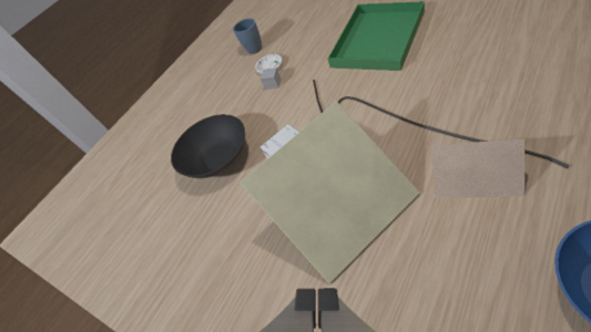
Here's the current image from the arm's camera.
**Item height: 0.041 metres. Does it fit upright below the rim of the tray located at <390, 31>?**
no

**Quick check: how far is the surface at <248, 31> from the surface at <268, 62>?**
0.077 metres

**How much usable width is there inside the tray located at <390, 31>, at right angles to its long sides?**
0.139 metres

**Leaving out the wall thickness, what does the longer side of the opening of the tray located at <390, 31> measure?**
0.181 metres

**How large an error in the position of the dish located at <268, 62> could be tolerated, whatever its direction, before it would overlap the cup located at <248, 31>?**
0.042 metres

